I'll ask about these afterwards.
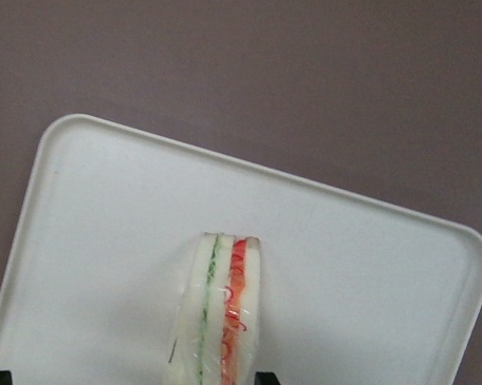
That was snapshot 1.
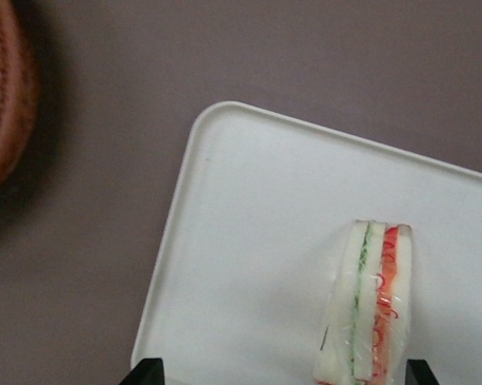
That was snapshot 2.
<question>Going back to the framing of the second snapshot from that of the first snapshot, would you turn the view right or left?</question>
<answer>left</answer>
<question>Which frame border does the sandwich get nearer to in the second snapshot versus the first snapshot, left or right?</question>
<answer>right</answer>
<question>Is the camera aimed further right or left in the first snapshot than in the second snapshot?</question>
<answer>right</answer>
